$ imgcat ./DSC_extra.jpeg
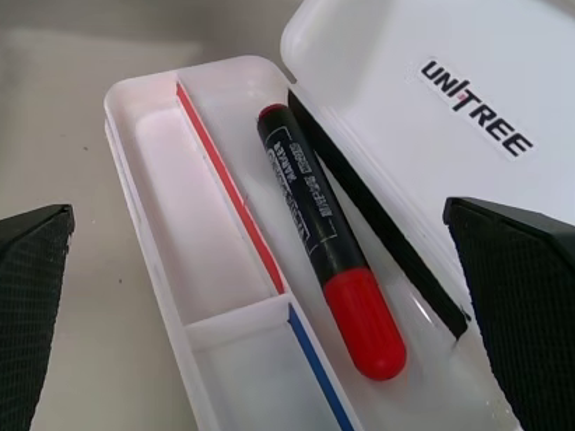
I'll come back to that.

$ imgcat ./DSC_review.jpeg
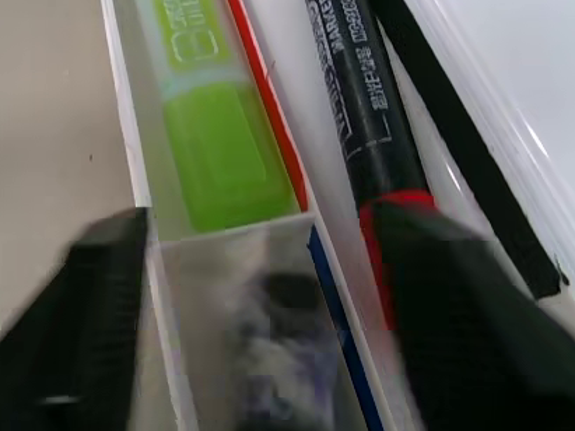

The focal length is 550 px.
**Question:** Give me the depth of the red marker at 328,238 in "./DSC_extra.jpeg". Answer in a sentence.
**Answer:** The red marker at 328,238 in "./DSC_extra.jpeg" sits about 0.195 m away.

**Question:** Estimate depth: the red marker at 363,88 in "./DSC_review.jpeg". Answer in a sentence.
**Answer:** Its depth is about 0.144 m.

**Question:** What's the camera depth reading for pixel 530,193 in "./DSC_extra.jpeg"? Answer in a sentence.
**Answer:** That's 0.182 m.

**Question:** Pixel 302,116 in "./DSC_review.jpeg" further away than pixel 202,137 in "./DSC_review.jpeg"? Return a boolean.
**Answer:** true

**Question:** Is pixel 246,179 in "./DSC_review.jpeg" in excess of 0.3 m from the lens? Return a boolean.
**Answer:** false

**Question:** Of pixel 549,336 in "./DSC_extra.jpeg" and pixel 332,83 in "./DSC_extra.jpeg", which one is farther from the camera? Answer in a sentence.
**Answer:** It would be pixel 332,83 in "./DSC_extra.jpeg".

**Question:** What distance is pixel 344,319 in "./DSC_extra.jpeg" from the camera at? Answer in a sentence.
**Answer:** It's 0.183 m away.

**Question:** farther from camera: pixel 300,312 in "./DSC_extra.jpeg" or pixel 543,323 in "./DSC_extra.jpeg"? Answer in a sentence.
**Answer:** The more distant is pixel 300,312 in "./DSC_extra.jpeg".

